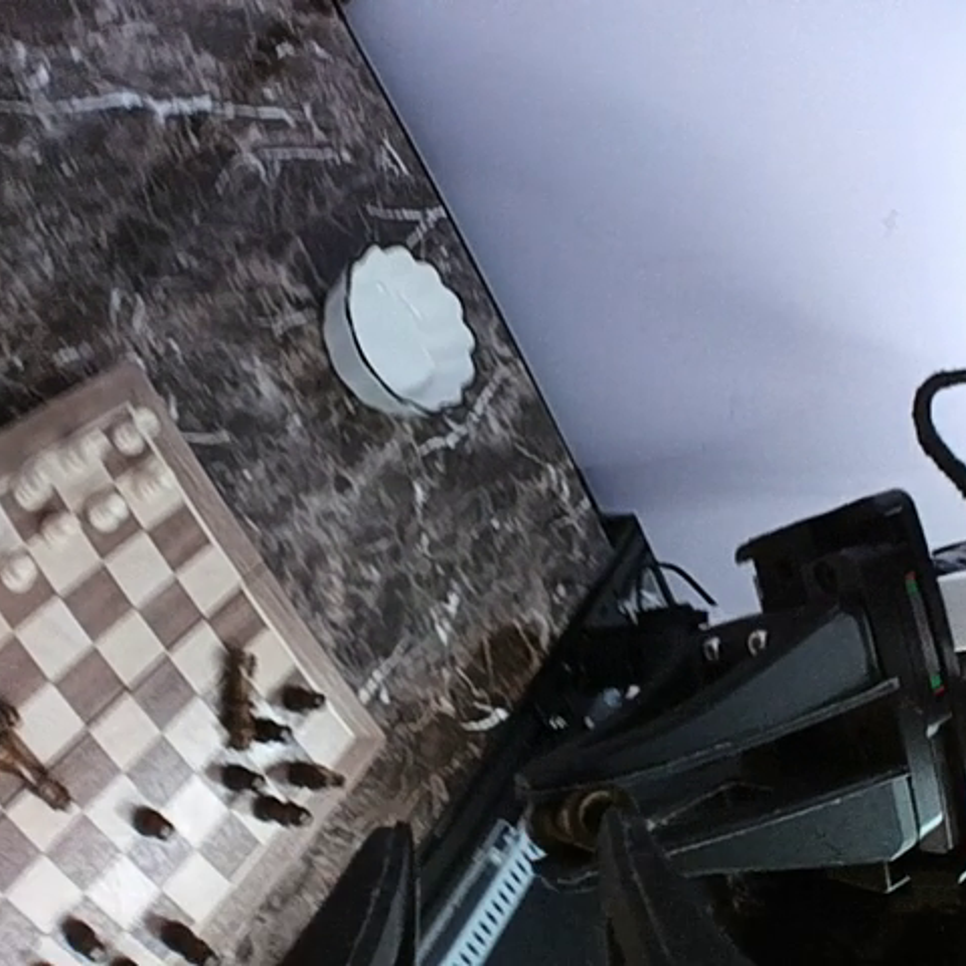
Operator: How far must the end effector move forward until its tips are level with the dark pawn at (x=270, y=810)? A rough figure will do.
Robot: 173 mm
Operator: Robot self-check: advance 120 mm in gripper direction; still short of the board at (x=109, y=649)? True or false?
Robot: true
Operator: In image terms, is the board at (x=109, y=649) left of the end effector? True or false?
Robot: true
Operator: distance left right from fingers to the dark pawn at (x=270, y=810)? A rough figure will do.
Robot: left: 124 mm
